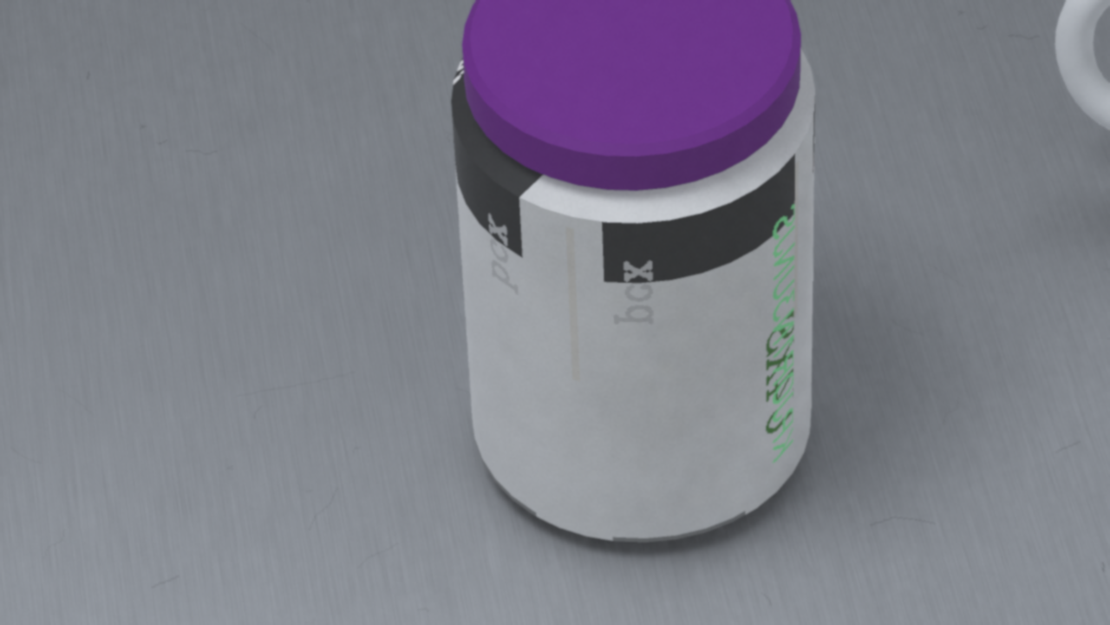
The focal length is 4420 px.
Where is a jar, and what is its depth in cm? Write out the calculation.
Pixel: (636, 256)
Edge pixels: (462, 271), (812, 271)
Apparent size = 812 - 462 = 350 px
Real size ≈ 8.5 cm
Distance from the camera = focal length * real size / apparent size = 4420 * 8.5 / 350 = 107.3 cm
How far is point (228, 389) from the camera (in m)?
1.158
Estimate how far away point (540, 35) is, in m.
1.044
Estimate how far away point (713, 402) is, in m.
1.077
